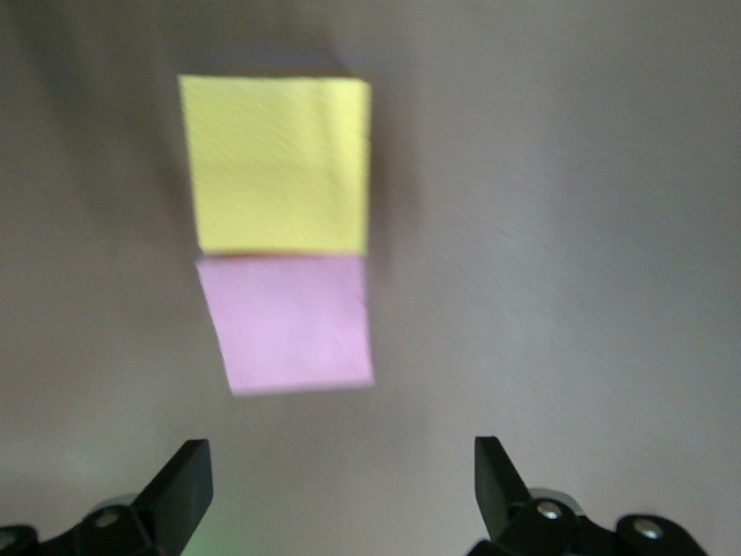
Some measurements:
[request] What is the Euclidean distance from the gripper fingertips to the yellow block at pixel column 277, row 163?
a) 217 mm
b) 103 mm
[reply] b
